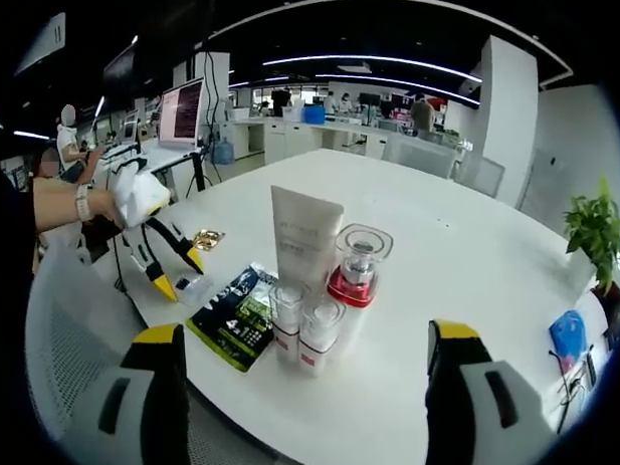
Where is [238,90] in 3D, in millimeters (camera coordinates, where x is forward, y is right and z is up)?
(4729, -1977, 3978)

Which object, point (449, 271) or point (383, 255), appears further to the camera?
point (449, 271)

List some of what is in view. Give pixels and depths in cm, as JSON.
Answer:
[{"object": "green-and-black packet", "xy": [236, 318], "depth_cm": 25.5}, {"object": "red-based jar", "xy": [354, 272], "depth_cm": 14.8}]

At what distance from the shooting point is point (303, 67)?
4.455 metres

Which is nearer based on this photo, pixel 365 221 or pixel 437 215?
pixel 365 221

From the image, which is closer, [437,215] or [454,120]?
[437,215]

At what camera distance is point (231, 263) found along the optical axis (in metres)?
0.350

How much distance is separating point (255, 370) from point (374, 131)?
3.000 metres

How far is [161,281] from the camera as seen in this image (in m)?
0.244

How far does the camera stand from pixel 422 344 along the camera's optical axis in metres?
0.226

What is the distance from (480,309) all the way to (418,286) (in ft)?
0.443

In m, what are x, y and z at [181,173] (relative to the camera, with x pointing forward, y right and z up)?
(1.785, -1.286, 0.596)

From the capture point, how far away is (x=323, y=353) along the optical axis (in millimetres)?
157

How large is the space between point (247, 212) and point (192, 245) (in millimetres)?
213

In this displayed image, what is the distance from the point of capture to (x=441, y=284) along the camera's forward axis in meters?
0.319

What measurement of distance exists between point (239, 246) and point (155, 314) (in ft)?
0.675

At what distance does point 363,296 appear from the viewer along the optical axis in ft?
0.490

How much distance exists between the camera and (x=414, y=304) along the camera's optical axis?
28.6 centimetres
